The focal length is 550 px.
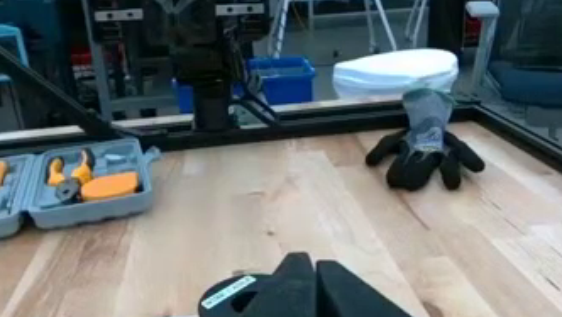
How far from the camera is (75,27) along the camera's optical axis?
8.066 feet

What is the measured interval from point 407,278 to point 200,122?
40.7 cm

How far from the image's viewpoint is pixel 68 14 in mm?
2386

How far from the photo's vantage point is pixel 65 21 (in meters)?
2.372

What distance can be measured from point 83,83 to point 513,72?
1911 millimetres

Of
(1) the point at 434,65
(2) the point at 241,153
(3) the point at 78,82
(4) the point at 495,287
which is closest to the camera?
(4) the point at 495,287

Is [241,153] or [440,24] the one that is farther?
[440,24]

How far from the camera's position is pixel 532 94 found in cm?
196.8

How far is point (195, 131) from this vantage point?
0.736 m

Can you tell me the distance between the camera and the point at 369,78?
5.795ft

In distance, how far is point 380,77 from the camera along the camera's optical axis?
1.756 metres

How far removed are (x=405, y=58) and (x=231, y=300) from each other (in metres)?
1.705

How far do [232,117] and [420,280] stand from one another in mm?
405

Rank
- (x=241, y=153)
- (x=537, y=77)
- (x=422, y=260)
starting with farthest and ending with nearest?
1. (x=537, y=77)
2. (x=241, y=153)
3. (x=422, y=260)

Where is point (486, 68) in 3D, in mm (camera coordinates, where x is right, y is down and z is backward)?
(819, -355, -2228)

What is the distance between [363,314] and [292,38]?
4.900 meters

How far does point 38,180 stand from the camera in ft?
1.941

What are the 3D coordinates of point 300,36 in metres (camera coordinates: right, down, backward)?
(0.166, -1.063, -4.874)

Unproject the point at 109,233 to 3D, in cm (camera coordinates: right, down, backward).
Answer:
(-16.3, 7.1, -51.1)

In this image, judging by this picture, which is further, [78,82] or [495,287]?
[78,82]

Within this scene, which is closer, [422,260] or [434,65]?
[422,260]

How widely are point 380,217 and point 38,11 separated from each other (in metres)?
2.157

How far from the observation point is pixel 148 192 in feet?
1.772
